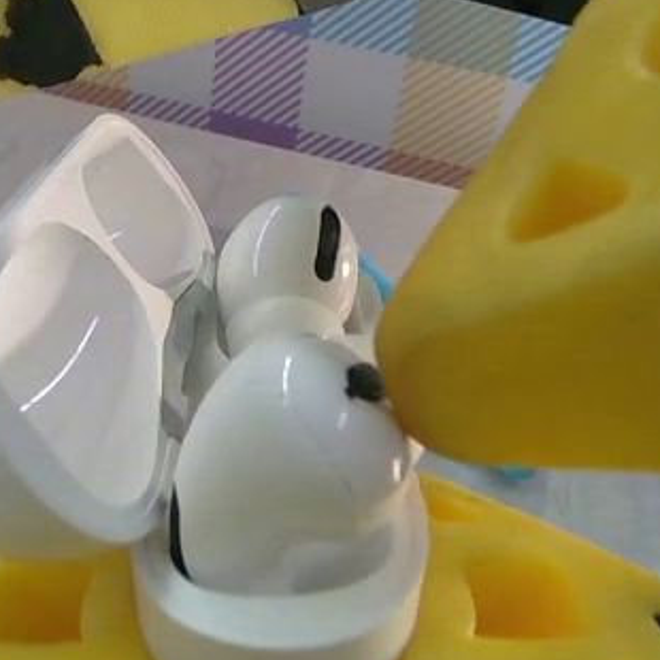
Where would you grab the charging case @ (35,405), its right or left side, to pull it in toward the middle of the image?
right
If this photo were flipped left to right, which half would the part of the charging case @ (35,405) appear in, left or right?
right
